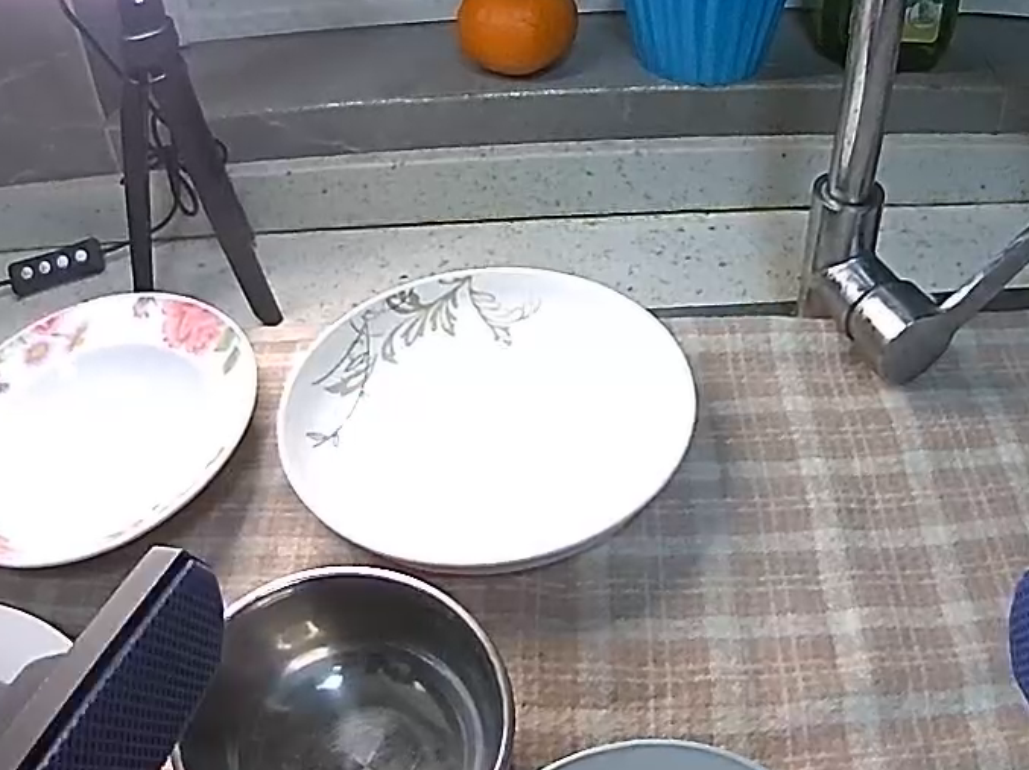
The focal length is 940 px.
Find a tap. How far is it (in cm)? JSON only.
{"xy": [858, 138], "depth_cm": 41.7}
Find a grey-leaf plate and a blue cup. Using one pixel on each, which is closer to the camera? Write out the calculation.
Grey-leaf plate: pixel (488, 418), depth ≈ 42.9 cm
Blue cup: pixel (701, 3), depth ≈ 51.9 cm
Depths: 42.9 < 51.9
Closer: grey-leaf plate
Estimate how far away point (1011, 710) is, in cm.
31.0
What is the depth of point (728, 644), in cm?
33.8
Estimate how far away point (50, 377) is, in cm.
42.4
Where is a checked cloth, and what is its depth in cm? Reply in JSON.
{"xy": [914, 524], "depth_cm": 38.0}
